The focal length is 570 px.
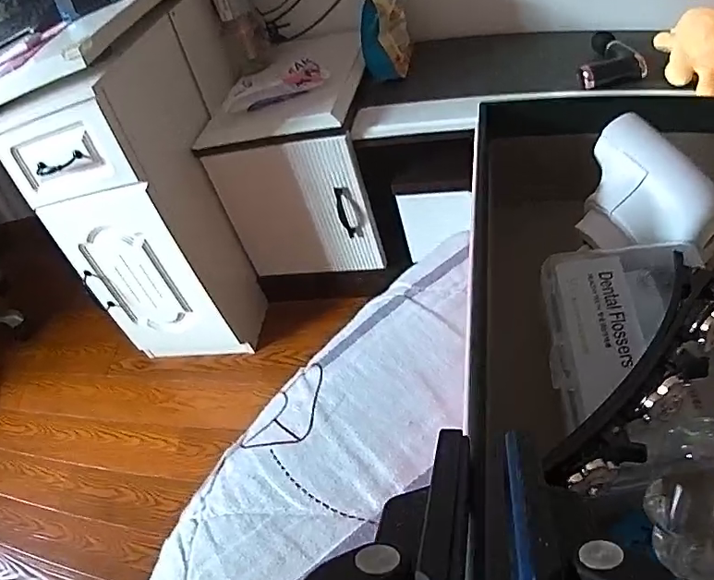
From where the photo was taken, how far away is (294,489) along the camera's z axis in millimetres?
193

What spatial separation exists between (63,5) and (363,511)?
1.056 metres

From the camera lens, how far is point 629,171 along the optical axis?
0.619 feet

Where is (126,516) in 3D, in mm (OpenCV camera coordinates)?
(-491, 446, 1031)

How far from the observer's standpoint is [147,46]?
2.824ft

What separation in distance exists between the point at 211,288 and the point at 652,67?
3.046ft

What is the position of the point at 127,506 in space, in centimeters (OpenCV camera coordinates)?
(-49.2, 42.9, 104.6)

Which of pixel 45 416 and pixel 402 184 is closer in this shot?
pixel 402 184

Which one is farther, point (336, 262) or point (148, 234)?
point (336, 262)

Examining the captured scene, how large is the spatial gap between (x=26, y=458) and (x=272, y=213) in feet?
2.863

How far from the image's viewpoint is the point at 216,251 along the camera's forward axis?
3.626 feet

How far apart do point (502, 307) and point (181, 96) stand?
3.085 feet

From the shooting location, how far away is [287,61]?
1097mm

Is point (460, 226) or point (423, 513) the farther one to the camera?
point (460, 226)

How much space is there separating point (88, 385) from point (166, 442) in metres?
0.332

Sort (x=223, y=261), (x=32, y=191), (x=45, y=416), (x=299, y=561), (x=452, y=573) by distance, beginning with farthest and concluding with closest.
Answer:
1. (x=45, y=416)
2. (x=223, y=261)
3. (x=32, y=191)
4. (x=299, y=561)
5. (x=452, y=573)

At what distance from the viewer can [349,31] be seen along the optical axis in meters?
1.134

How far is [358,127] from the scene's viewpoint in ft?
3.144

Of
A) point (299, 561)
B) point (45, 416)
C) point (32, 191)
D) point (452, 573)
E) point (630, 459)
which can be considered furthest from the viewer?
point (45, 416)

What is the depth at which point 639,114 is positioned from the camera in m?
0.213

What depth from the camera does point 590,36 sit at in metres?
1.029

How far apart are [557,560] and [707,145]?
0.710 feet

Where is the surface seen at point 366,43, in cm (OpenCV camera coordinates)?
(0.1, -45.8, 99.9)
